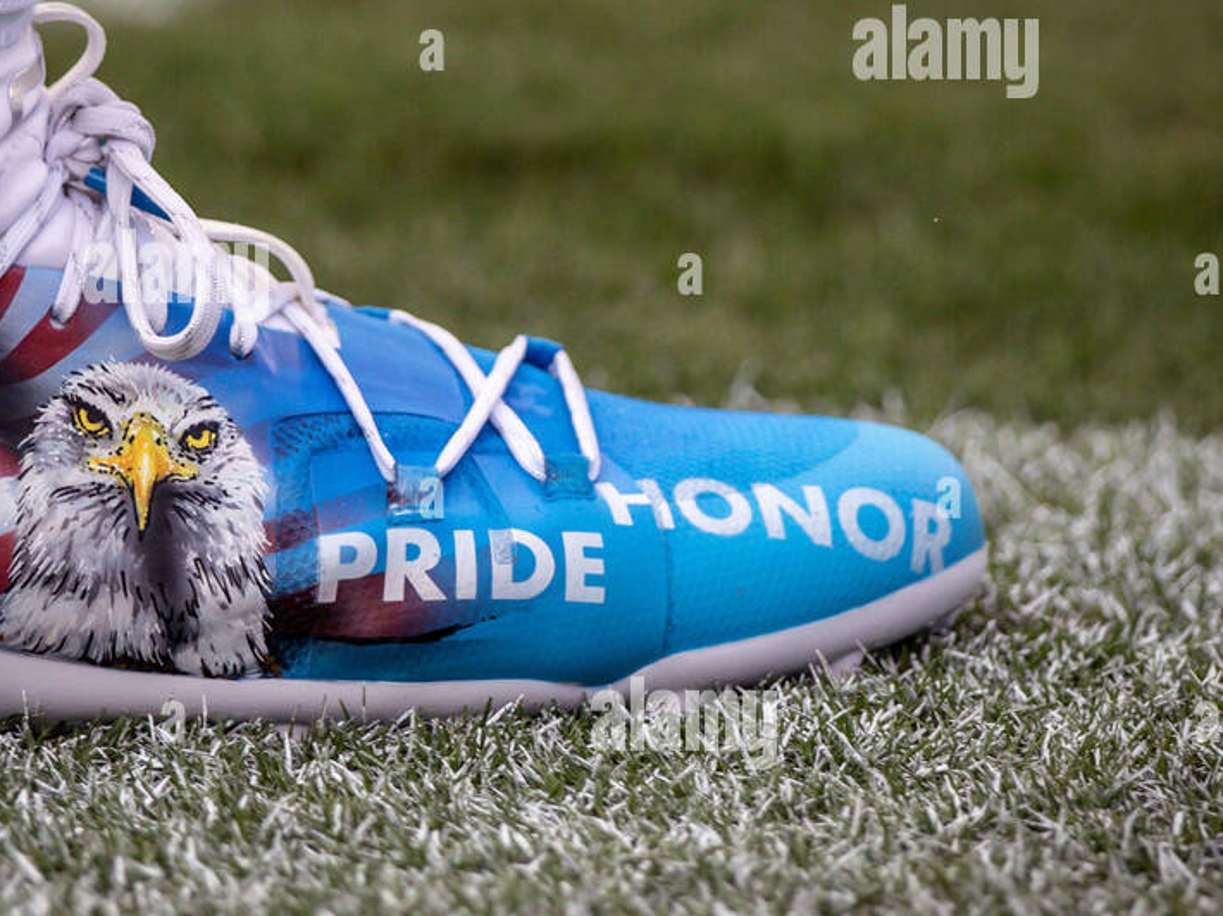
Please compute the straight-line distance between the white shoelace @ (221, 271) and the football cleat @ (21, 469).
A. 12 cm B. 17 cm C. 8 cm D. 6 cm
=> D
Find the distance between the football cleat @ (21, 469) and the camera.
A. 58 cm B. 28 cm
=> A
